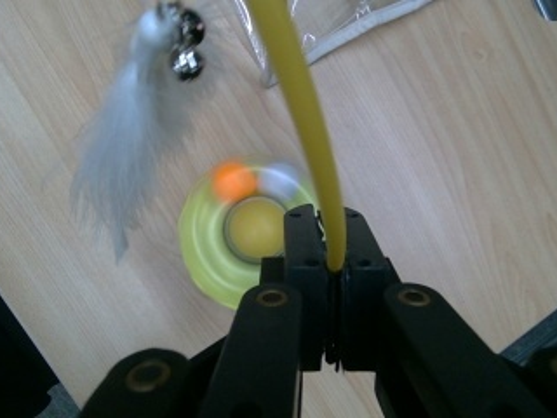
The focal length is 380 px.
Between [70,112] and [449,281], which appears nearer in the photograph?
[70,112]

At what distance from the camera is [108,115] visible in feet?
0.90

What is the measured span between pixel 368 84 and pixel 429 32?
2.86 inches

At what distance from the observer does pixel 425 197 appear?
1.031ft

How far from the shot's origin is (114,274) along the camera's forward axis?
0.28 meters

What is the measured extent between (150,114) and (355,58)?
0.545 feet

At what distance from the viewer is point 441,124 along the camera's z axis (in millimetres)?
316

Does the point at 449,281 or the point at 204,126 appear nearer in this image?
the point at 204,126

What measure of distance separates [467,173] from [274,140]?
0.557 feet

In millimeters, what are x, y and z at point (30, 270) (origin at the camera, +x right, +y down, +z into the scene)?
(-174, 43, 270)

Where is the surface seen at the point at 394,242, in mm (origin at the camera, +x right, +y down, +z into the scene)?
(96, 28, 310)

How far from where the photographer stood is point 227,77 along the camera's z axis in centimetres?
28.7

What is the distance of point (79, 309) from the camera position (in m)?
0.28

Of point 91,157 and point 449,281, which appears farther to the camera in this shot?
point 449,281

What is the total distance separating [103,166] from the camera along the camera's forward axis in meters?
0.28

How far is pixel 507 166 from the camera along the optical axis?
0.33 metres

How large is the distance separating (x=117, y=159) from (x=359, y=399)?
0.27 metres

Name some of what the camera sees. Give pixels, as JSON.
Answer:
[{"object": "curved yellow wand", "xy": [301, 105]}, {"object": "orange ball", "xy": [230, 182]}]
